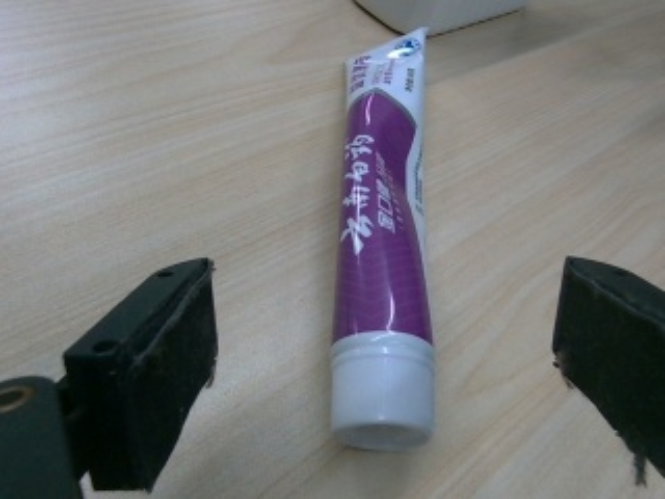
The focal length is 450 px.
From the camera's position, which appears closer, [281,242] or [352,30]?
[281,242]

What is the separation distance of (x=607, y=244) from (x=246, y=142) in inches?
6.50

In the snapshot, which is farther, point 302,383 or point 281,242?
point 281,242

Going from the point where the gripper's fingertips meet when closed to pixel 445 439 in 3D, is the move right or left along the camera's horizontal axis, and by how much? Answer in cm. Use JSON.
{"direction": "right", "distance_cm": 1.9}

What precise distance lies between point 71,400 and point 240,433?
0.217 feet

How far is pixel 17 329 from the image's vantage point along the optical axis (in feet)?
0.42

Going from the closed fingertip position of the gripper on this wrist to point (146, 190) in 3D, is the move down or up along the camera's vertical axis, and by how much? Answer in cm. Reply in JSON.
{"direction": "up", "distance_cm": 2.9}

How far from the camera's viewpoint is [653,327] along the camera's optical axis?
0.07m

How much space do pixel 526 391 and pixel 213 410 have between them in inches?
3.91

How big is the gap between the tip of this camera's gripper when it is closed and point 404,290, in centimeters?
1.6

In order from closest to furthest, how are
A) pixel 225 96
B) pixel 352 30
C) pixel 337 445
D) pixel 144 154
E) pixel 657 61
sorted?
1. pixel 337 445
2. pixel 144 154
3. pixel 225 96
4. pixel 352 30
5. pixel 657 61

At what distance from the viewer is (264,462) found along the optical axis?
4.73 inches

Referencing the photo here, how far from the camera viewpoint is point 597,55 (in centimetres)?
30.9

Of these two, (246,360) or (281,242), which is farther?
(281,242)

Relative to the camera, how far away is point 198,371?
8.7 centimetres

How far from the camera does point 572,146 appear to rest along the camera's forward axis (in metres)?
0.23

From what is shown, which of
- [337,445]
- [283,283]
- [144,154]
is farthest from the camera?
[144,154]

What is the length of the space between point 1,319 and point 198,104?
11.4 cm

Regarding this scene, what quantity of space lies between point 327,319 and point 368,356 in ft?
0.11

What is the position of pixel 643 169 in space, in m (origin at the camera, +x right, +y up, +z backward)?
(0.169, 0.043, -0.236)

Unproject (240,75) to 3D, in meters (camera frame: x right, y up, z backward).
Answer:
(-0.044, 0.083, -0.218)

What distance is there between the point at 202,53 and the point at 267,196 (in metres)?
0.10

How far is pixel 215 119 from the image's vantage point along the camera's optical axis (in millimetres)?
197

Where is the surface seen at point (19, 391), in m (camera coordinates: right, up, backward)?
(-0.044, -0.020, -0.065)

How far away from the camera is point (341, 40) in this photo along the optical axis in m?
0.26

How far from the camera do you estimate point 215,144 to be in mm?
187

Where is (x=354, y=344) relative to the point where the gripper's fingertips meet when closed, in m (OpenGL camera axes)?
(-0.009, -0.018, -0.007)
